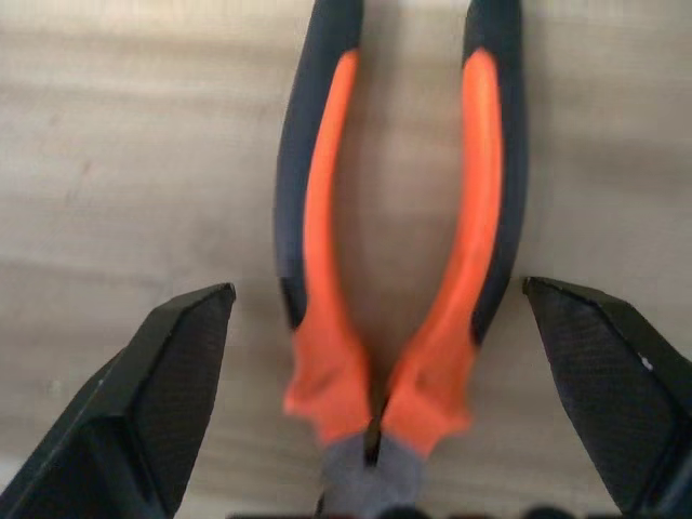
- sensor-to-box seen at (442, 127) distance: not found
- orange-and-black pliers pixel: (473, 238)
